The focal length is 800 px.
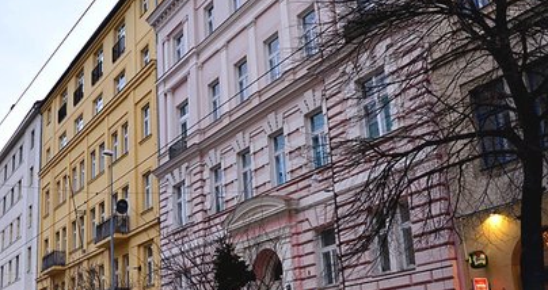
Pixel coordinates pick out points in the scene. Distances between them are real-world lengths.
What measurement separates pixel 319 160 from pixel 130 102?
697 inches

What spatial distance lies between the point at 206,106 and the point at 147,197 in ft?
22.7

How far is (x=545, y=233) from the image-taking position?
17.2 m

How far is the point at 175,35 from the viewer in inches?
1391

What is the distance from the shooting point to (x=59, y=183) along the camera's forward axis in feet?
167

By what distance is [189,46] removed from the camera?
1315 inches

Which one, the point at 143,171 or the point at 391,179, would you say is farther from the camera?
the point at 143,171

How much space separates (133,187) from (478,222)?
22380mm

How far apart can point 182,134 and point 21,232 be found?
28.6m

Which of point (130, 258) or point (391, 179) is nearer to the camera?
point (391, 179)

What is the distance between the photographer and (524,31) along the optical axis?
11934mm

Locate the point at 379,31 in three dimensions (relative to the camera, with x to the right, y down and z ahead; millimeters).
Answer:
(1697, -1835, 12983)

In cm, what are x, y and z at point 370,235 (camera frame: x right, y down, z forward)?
(156, 145, 1303)

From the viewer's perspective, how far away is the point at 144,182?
121ft

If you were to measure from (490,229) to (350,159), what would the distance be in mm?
4904

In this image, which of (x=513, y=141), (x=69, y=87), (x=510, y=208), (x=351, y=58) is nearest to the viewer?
(x=513, y=141)

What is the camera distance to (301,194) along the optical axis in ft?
79.7

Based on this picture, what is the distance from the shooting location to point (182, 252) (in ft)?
85.5

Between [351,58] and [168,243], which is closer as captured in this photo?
[351,58]

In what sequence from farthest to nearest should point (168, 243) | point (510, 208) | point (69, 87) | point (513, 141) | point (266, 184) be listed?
point (69, 87)
point (168, 243)
point (266, 184)
point (510, 208)
point (513, 141)

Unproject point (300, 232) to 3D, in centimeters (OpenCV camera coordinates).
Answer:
(79, 264, 2426)

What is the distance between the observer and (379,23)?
508 inches

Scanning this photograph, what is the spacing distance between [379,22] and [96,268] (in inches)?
1175
